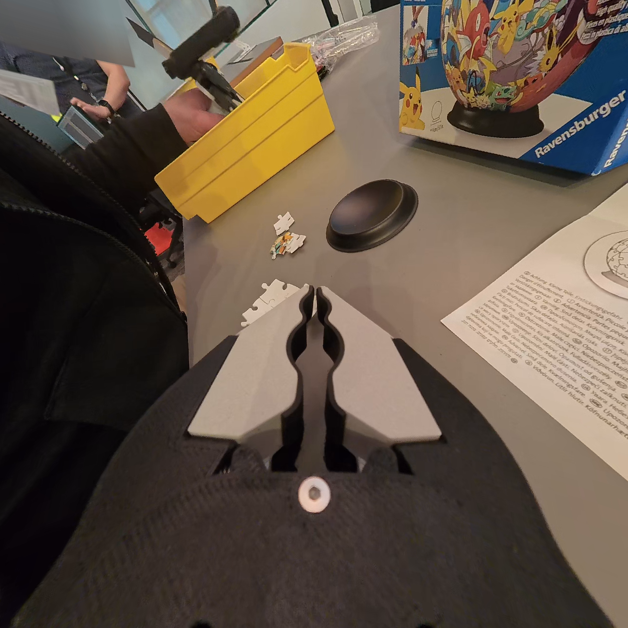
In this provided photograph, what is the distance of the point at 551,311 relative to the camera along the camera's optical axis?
0.452 ft

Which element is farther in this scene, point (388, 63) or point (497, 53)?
point (388, 63)

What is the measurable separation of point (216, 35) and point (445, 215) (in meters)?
0.439

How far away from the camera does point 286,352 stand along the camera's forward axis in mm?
89

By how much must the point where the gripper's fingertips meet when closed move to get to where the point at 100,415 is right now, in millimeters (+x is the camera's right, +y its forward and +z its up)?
(-157, 40, -89)

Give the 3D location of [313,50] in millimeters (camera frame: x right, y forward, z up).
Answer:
(-1, 653, 654)

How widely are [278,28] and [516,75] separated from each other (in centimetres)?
522.7

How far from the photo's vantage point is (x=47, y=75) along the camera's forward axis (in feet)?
4.316

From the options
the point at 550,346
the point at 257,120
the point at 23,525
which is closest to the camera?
the point at 550,346

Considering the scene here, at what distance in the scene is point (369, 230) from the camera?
22.9cm

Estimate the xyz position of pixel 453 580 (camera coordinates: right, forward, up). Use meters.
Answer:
(0.021, 0.040, -0.041)

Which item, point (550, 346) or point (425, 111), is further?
point (425, 111)

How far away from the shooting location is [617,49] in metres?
0.124

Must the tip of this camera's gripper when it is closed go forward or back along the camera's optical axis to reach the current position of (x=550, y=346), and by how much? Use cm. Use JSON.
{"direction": "back", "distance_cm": 2.2}

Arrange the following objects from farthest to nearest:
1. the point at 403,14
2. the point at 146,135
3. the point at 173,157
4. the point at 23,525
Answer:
the point at 173,157 > the point at 146,135 > the point at 403,14 > the point at 23,525

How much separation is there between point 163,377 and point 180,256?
2.630 meters

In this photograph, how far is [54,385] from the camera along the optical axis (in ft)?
0.588

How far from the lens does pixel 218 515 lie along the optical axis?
0.047 meters

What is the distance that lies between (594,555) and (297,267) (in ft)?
0.824

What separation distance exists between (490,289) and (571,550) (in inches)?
4.75

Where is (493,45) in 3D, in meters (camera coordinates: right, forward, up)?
(0.116, 0.171, 0.174)

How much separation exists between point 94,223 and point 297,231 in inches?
8.03

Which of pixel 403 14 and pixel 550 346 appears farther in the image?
pixel 403 14

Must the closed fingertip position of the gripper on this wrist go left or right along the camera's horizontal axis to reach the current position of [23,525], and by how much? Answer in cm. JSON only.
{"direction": "left", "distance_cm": 17.7}

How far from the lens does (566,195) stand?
16.9cm

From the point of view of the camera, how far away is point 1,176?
225 millimetres

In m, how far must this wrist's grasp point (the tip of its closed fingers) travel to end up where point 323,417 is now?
0.083
